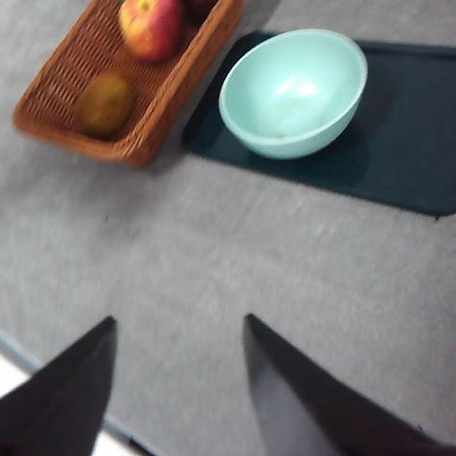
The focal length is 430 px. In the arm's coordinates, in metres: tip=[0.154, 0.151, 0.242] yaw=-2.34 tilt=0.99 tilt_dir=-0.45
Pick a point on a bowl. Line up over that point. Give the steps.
Bowl: pixel (291, 94)
Going straight down, the gripper lands at: (314, 423)
Gap right in the picture ≈ 0.026 m, after correcting for the viewing angle (in raw pixels, the point is left of the landing spot)
Gap up in the picture ≈ 0.290 m
Picture right, in the arm's axes = (cos(yaw), sin(yaw)) = (cos(-2.34), sin(-2.34)) = (-0.696, -0.718)
Picture up, in the arm's axes = (-sin(yaw), cos(yaw)) = (0.718, -0.696)
Move = gap right · picture right + gap up · picture up = 0.026 · (-0.696, -0.718) + 0.290 · (0.718, -0.696) = (0.190, -0.221) m
Goal = tip + move = (0.154, 0.151) + (0.190, -0.221) = (0.344, -0.070) m
Length of the move = √(0.190² + (-0.221)²) = 0.291 m
Lined up before the move (within 0.02 m)? 0.291 ≥ 0.02, so no
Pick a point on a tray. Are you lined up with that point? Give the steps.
Tray: pixel (403, 154)
Going straight down, the gripper lands at: (314, 423)
Gap right in the picture ≈ 0.103 m
Gap up in the picture ≈ 0.200 m
Picture right, in the arm's axes = (cos(yaw), sin(yaw)) = (cos(-2.34), sin(-2.34)) = (-0.696, -0.718)
Picture up, in the arm's axes = (-sin(yaw), cos(yaw)) = (0.718, -0.696)
Move = gap right · picture right + gap up · picture up = 0.103 · (-0.696, -0.718) + 0.200 · (0.718, -0.696) = (0.072, -0.213) m
Goal = tip + move = (0.154, 0.151) + (0.072, -0.213) = (0.226, -0.062) m
Length of the move = √(0.072² + (-0.213)²) = 0.225 m
Lined up (within 0.02 m)? 0.225 ≥ 0.02, so no
